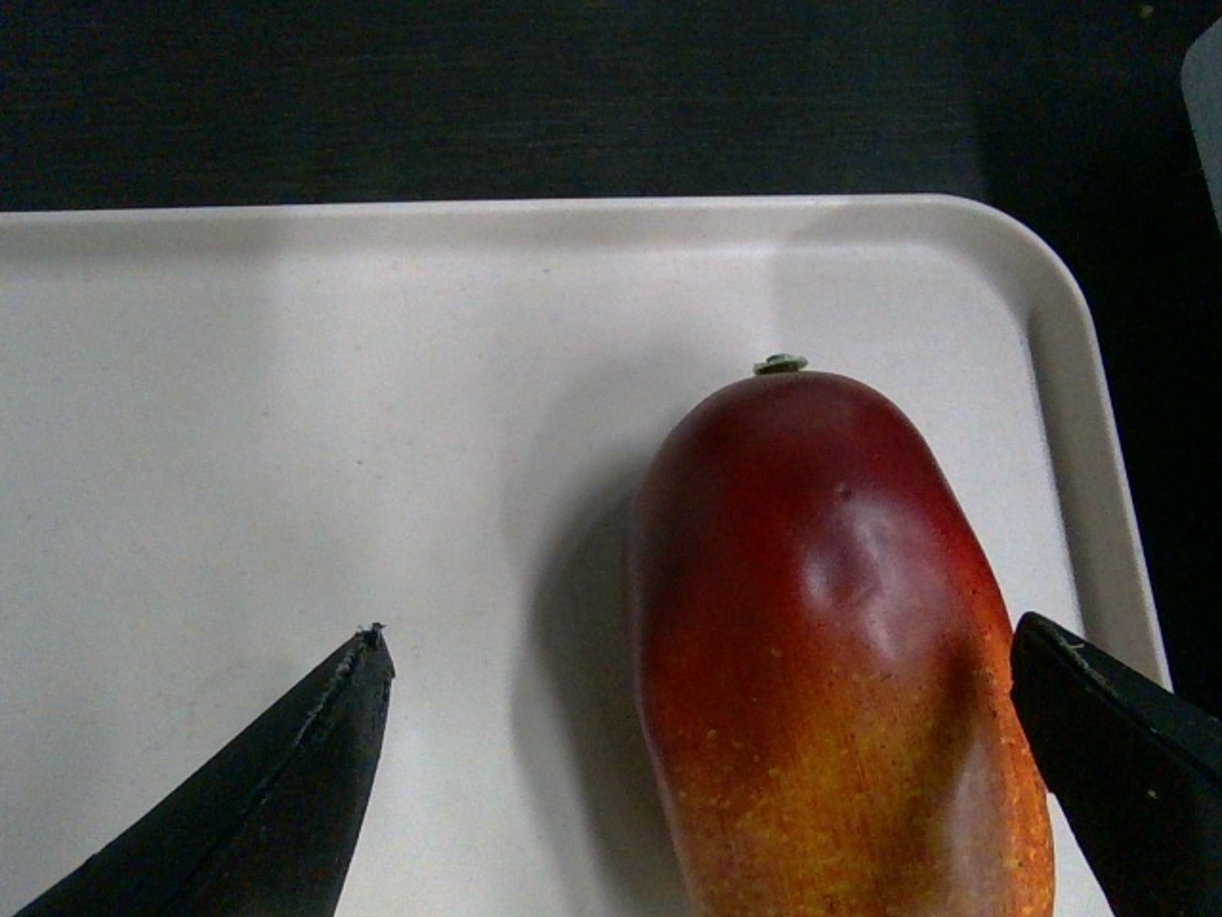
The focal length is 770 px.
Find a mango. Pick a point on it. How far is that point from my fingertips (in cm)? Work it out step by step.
Where the fingertips would meet: at (693, 652), depth ~ 10.0 cm
Mango: at (841, 671), depth ~ 10.1 cm
Ahead = object depth - fingertip depth = 10.1 - 10.0 = 0.1 cm
Right of the fingertips ~ 2.0 cm
Down from the fingertips ~ 0.3 cm
Total distance = sqrt(ahead**2 + right**2 + down**2) = sqrt(0.1**2 + 2.0**2 + 0.3**2) = 2.0 cm
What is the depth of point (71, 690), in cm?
14.4
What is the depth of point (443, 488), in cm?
15.7
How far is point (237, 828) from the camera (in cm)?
6.7
